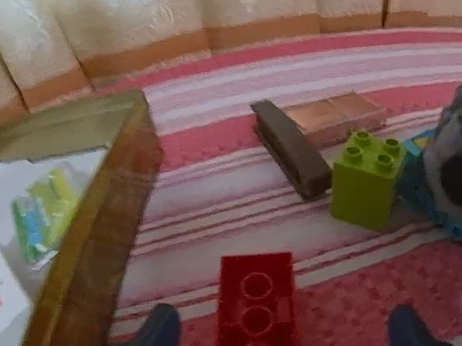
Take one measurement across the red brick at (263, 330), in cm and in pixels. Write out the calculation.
Real span ≈ 3.1 cm
Edges: (215, 333), (297, 329)
Apparent span = √((297 − 215)² + (333 − 329)²) = 82 px
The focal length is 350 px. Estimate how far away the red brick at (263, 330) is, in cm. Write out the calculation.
Distance from the camera = focal length × real span / apparent span = 350 × 3.1 / 82 = 13.2 cm
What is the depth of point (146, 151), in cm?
21.1
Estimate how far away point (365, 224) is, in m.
0.182
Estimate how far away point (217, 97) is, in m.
0.308
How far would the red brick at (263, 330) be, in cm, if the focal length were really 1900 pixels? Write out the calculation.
Distance from the camera = focal length × real span / apparent span = 1900 × 3.1 / 82 = 71.8 cm
